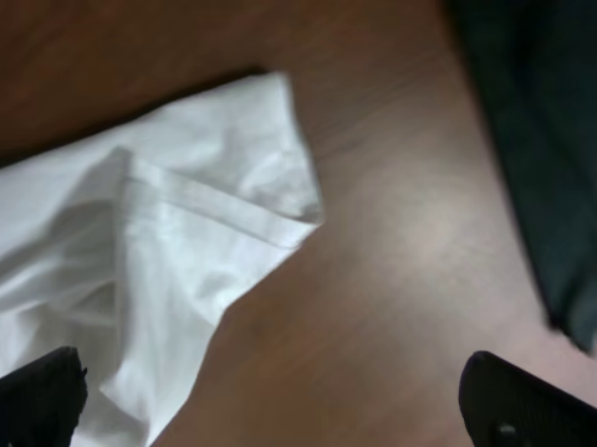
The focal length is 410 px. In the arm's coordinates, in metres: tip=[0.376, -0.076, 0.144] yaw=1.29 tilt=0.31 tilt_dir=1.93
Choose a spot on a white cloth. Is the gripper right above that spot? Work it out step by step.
White cloth: pixel (92, 250)
Spot straight below the gripper: (209, 220)
Offset right in the picture ≈ -0.065 m
Offset up in the picture ≈ -0.015 m
Picture right, in the arm's axes = (cos(yaw), sin(yaw)) = (cos(1.29), sin(1.29)) = (0.277, 0.961)
Picture up, in the arm's axes = (-sin(yaw), cos(yaw)) = (-0.961, 0.277)
Move = offset right × picture right + offset up × picture up = -0.065 × (0.277, 0.961) + (-0.015) × (-0.961, 0.277) = (-0.004, -0.067) m
Target = tip + move = (0.376, -0.076) + (-0.004, -0.067) = (0.372, -0.143) m
Distance to move = √((-0.004)² + (-0.067)²) = 0.067 m
Lined up (within 0.02 m)? 0.067 ≥ 0.02, so no
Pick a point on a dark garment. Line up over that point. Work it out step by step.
Dark garment: pixel (570, 57)
Spot straight below the gripper: (209, 220)
Offset right in the picture ≈ 0.242 m
Offset up in the picture ≈ 0.100 m
Picture right, in the arm's axes = (cos(yaw), sin(yaw)) = (cos(1.29), sin(1.29)) = (0.277, 0.961)
Picture up, in the arm's axes = (-sin(yaw), cos(yaw)) = (-0.961, 0.277)
Move = offset right × picture right + offset up × picture up = 0.242 × (0.277, 0.961) + 0.100 × (-0.961, 0.277) = (-0.029, 0.260) m
Target = tip + move = (0.376, -0.076) + (-0.029, 0.260) = (0.347, 0.184) m
Distance to move = √((-0.029)² + 0.260²) = 0.262 m
Lined up before the move (within 0.02 m)? 0.262 ≥ 0.02, so no
